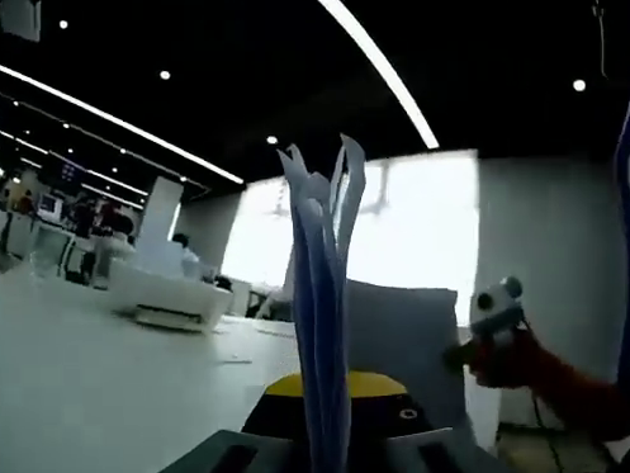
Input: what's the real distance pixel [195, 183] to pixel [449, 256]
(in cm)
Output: The distance is about 502.2 centimeters.
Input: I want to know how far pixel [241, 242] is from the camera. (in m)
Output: Approximately 4.511 meters.
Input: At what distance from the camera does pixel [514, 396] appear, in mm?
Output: It's 1530 millimeters away.
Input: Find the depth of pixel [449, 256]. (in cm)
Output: Close to 230.3 centimeters.
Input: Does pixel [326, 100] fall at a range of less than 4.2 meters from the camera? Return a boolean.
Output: True
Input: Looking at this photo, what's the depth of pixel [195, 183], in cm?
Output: 525.8 centimeters from the camera.
